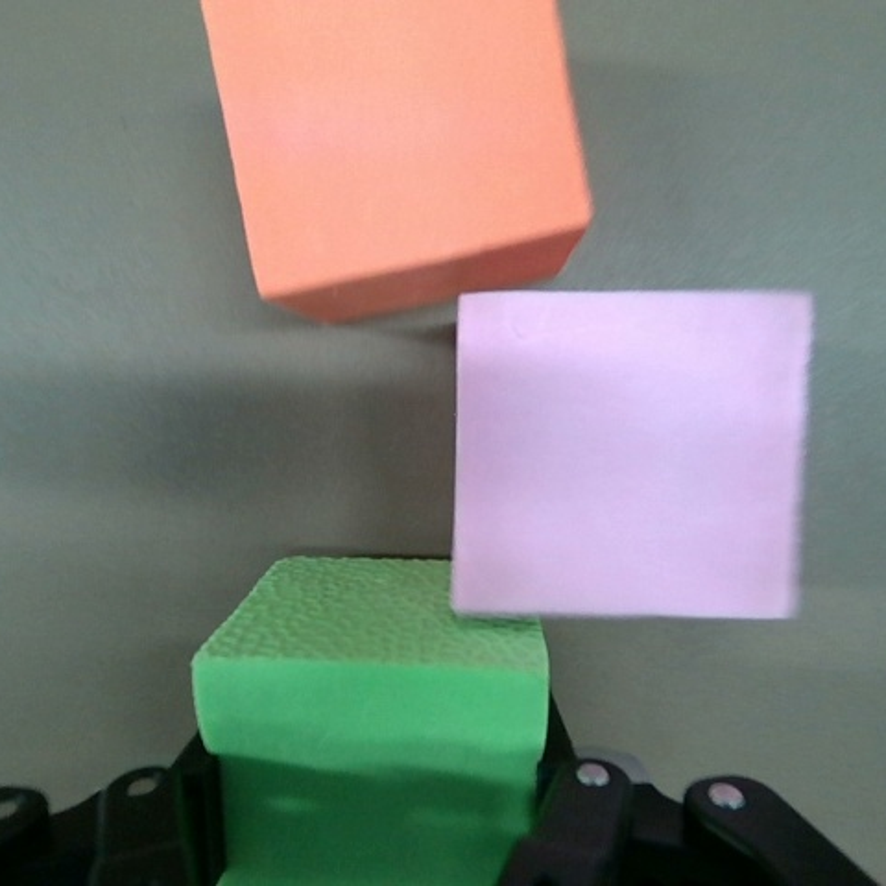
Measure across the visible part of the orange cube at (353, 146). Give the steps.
True size ≈ 6.1 cm
Edges: (234, 167), (572, 108)
Size in the image = √((572 - 234)² + (167 - 108)²) = 343 px
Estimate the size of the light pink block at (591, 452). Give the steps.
True size ≈ 6.1 cm
Edges: (458, 450), (802, 456)
Size in the image = √((802 - 458)² + (456 - 450)²) = 344 px
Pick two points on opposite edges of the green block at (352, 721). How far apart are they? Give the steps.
True size ≈ 6.0 cm
Edges: (198, 721), (545, 721)
Size in the image = 545 - 198 = 347 px
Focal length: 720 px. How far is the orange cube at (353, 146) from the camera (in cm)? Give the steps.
Distance from the camera = focal length × true size / size in the image = 720 × 6.1 / 343 = 12.8 cm
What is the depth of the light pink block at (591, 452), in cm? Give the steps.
Distance from the camera = focal length × true size / size in the image = 720 × 6.1 / 344 = 12.8 cm
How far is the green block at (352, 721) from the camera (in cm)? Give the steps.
Distance from the camera = focal length × true size / size in the image = 720 × 6.0 / 347 = 12.4 cm
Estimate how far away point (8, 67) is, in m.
0.19
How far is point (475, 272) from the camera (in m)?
0.15
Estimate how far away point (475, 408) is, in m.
0.13
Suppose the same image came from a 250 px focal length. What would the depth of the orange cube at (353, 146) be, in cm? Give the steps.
Distance from the camera = focal length × true size / size in the image = 250 × 6.1 / 343 = 4.4 cm
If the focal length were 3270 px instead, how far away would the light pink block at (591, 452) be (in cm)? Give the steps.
Distance from the camera = focal length × true size / size in the image = 3270 × 6.1 / 344 = 58.0 cm
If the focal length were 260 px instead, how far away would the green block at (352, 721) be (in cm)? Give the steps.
Distance from the camera = focal length × true size / size in the image = 260 × 6.0 / 347 = 4.5 cm
